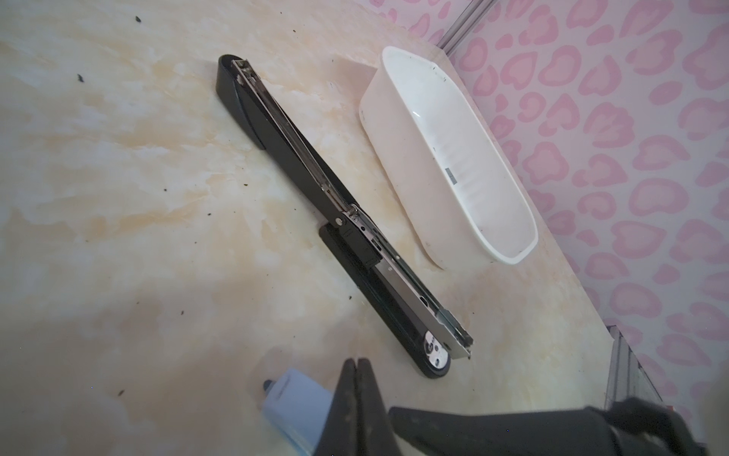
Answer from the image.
How much greater is the camera distance to point column 428, row 26 than to point column 118, row 311? No need to be exact.
49 cm
Say which is nearer to the lens: point column 90, row 360 or point column 583, row 37.
point column 90, row 360
Find the real distance, not the image one, between point column 118, row 311 and point column 583, row 37. No need to be exact.
79 cm
please estimate depth for point column 647, row 122
No need to be exact.
47 cm
Along the viewing direction, how far away is point column 303, row 94? No need to be exact.
26 cm
How far does the camera sit from point column 371, row 339? No need to be exact.
19 cm
